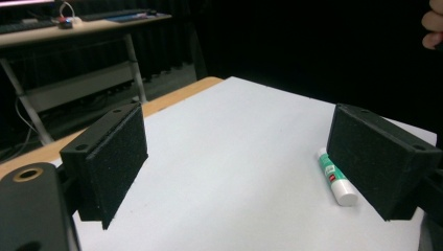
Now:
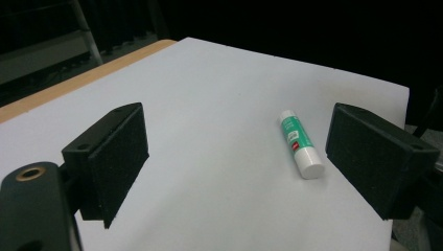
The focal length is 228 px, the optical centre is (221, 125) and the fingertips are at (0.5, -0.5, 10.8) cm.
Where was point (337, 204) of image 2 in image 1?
[369, 228]
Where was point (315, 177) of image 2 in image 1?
[349, 204]
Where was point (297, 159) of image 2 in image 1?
[334, 189]
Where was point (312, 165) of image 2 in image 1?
[347, 194]
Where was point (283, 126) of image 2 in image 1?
[321, 160]
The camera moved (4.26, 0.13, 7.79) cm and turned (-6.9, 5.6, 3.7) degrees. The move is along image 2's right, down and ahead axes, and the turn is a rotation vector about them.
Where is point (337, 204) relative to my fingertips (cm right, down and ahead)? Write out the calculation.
Same point in image 1: (369, 228)
Lens distortion: small
With the camera's turn undone = (369, 228) rotated by (6.9, -5.6, -3.7) degrees = (339, 184)
Parallax in y = 184 - 204 = -20 px
Pixels from centre = 184 - 125 = 59 px
Depth = (focal length * move down - pixels from centre * move ahead) / parallax = (228 * 0.13 - 59 * 7.79) / (-20) = (29.64 - 459.61) / (-20) = -429.97 / (-20) = 21.5 cm
Right of the camera: about 11.1 cm
Down from the camera: about 7.5 cm
From the fingertips = (right, down, depth) - fingertips = (11.1, 7.5, 21.5) - (0.5, -0.5, 10.8) = (10.6, 8.0, 10.7) cm
If I closed now, would that point be between the fingertips? no
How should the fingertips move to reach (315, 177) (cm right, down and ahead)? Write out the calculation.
Same point in image 1: (349, 204)
Lens distortion: small, but the parallax is too slight for a reliable depth
Depth: about 24.4 cm
Right of the camera = (x - centre x) * depth / focal length = (315 - 221) * 24.4 / 228 = 10.1 cm
Down from the camera = (y - centre y) * depth / focal length = (177 - 125) * 24.4 / 228 = 5.6 cm
From the fingertips = (right, down, depth) - fingertips = (10.1, 5.6, 24.4) - (0.5, -0.5, 10.8) = (9.6, 6.1, 13.6) cm
If I closed now, would that point be between the fingertips? no
